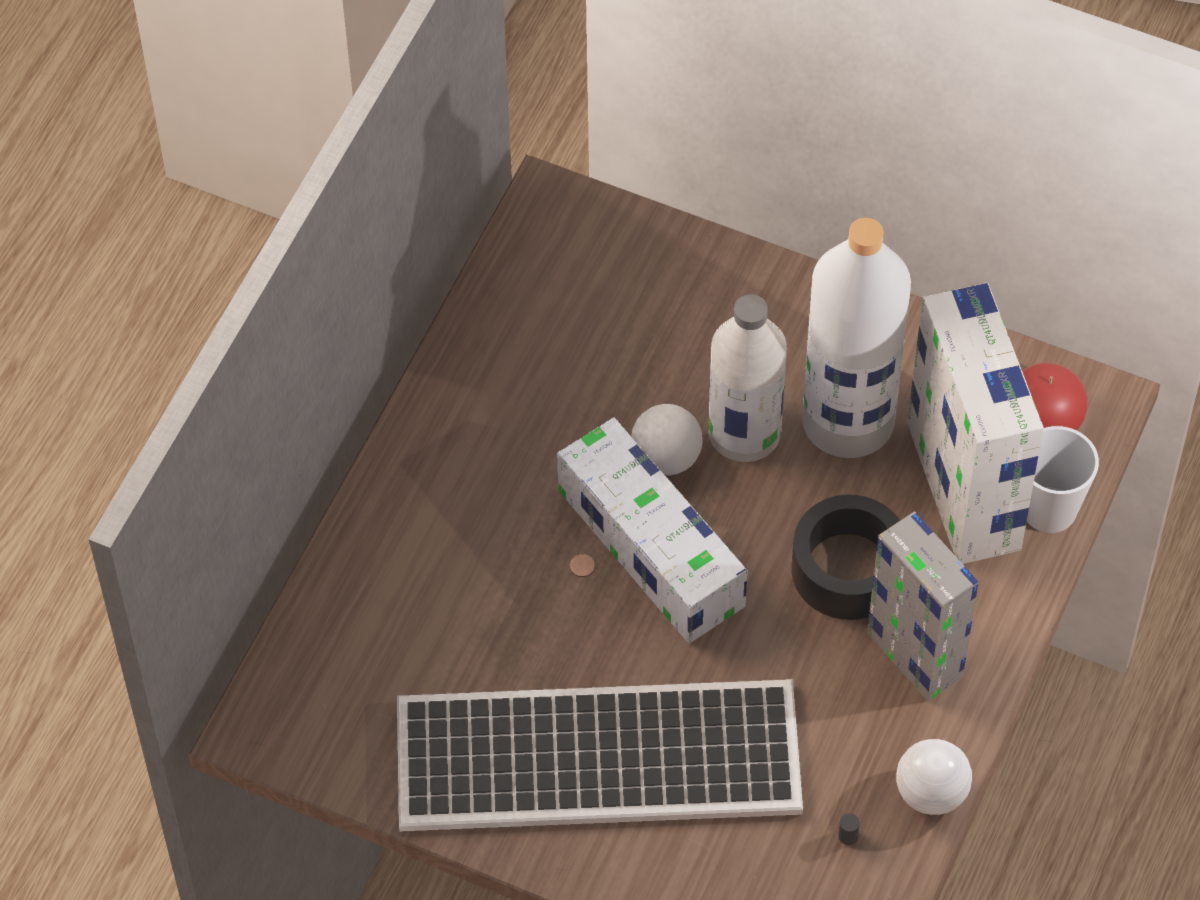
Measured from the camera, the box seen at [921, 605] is 3.21 metres away.
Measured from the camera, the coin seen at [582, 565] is 3.40 metres away.
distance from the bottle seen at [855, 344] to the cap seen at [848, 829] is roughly 0.43 metres
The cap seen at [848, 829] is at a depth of 3.23 metres.
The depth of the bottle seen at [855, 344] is 3.29 metres.
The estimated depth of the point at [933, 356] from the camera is 3.31 metres.
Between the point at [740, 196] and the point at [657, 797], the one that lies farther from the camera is the point at [740, 196].
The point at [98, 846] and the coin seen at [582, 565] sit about 1.05 metres from each other.
